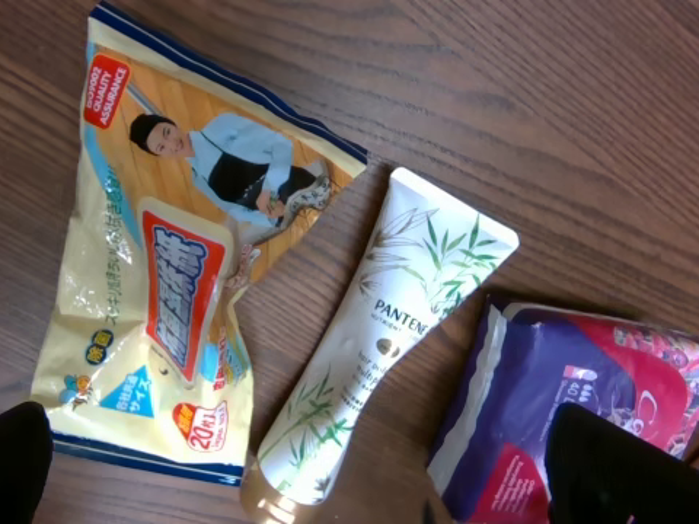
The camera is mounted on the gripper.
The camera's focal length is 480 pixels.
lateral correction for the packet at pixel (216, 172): left
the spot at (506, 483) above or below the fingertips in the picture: below
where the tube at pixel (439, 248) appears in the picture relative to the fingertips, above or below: above
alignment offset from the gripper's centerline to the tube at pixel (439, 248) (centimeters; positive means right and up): [7.6, -2.7]
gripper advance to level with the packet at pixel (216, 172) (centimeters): 12.6
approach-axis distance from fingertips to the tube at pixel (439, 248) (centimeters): 14.9
